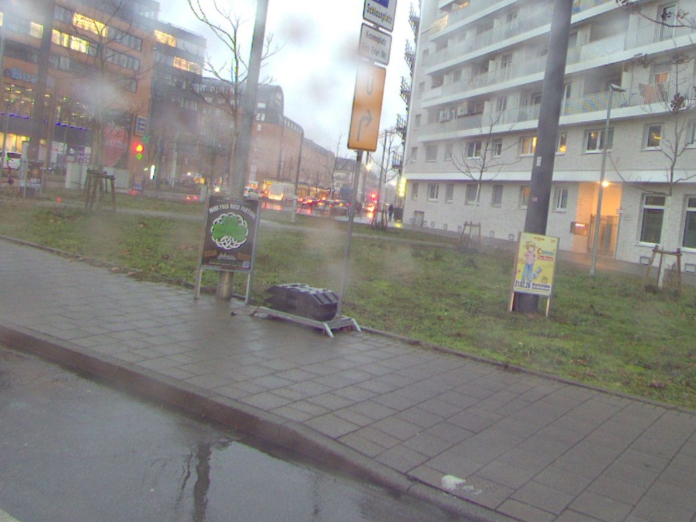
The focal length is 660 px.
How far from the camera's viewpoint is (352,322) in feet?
24.6

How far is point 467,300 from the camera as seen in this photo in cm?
1079

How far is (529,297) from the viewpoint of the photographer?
9890 mm

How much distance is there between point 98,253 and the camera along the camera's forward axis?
1111cm

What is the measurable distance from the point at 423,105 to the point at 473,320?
47553 millimetres

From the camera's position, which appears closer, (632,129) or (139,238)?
(139,238)

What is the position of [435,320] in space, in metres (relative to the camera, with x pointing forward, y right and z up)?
(8.66, 1.15, -0.75)

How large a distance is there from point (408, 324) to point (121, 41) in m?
12.2

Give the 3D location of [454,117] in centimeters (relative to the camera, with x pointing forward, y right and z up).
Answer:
(5063, 831, 1074)

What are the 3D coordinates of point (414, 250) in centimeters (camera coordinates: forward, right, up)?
(2184, 225, 35)

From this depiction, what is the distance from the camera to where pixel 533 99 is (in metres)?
40.8

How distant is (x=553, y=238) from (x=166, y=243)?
822cm

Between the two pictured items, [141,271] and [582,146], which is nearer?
[141,271]

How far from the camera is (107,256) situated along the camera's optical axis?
1108 cm

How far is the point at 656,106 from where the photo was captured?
28.4 metres

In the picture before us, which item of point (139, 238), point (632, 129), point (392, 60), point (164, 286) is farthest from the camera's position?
point (632, 129)

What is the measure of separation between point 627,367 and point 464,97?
139 ft

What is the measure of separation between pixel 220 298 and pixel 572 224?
30.7m

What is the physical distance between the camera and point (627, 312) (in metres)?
11.2

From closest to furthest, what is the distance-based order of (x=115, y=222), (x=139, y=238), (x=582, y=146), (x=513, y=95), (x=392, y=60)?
(x=392, y=60), (x=139, y=238), (x=115, y=222), (x=582, y=146), (x=513, y=95)

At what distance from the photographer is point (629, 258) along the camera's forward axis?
31.1m

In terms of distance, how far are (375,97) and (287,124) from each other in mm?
987

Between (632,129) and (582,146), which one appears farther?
(582,146)
